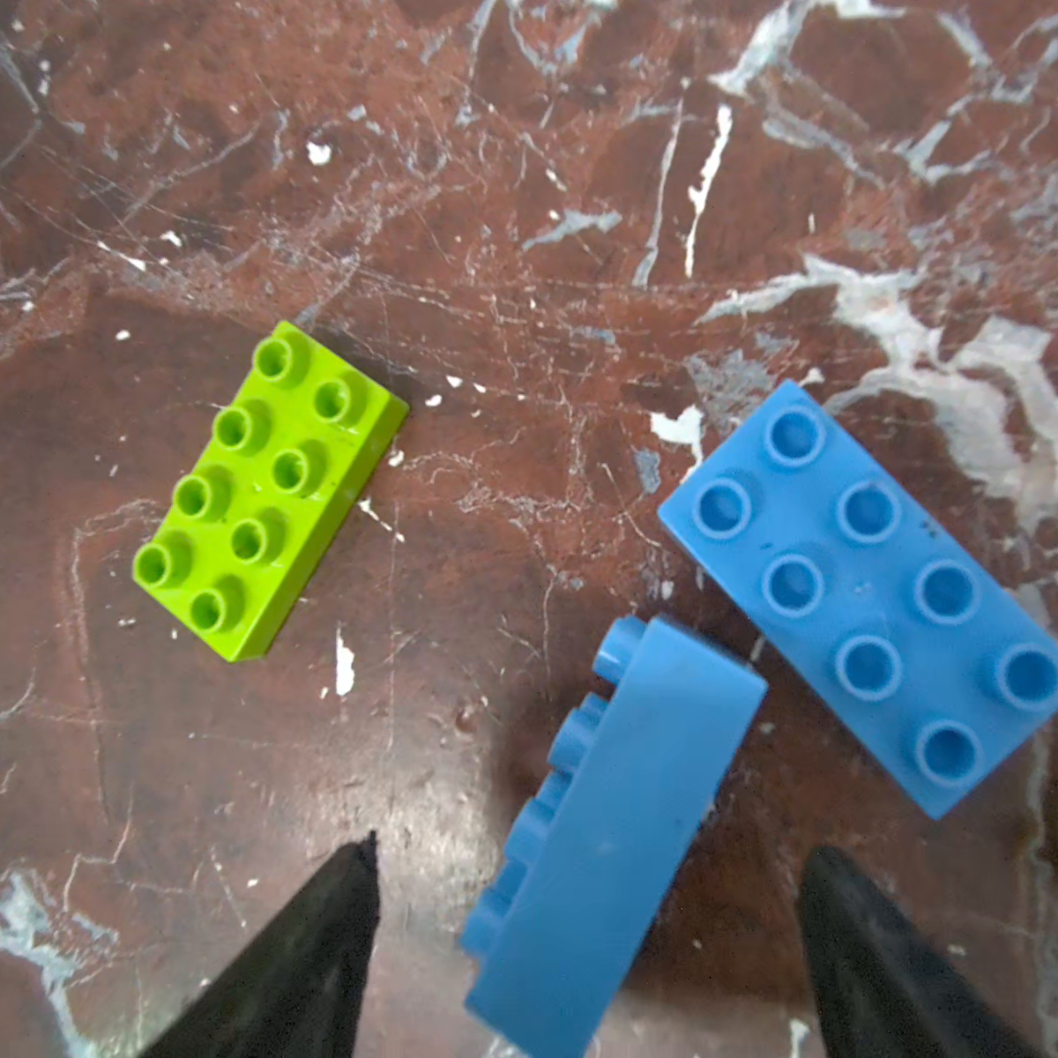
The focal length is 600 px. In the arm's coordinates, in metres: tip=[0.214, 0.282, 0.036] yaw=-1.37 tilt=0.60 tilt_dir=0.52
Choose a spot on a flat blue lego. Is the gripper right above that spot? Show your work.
Flat blue lego: pixel (869, 596)
Where the gripper would land: (572, 874)
Error right in the picture ~ 0.048 m
Error up in the picture ~ 0.040 m
Picture right, in the arm's axes = (cos(yaw), sin(yaw)) = (cos(-1.37), sin(-1.37)) = (0.199, -0.980)
Picture up, in the arm's axes = (-sin(yaw), cos(yaw)) = (0.980, 0.199)
Move = error right * picture right + error up * picture up = 0.048 * (0.199, -0.980) + 0.040 * (0.980, 0.199) = (0.049, -0.039) m
New position = tip + move = (0.214, 0.282) + (0.049, -0.039) = (0.263, 0.243) m
Distance to move = sqrt(0.049**2 + (-0.039)**2) = 0.063 m
Lined up (within 0.02 m)? 0.063 >= 0.02, so no
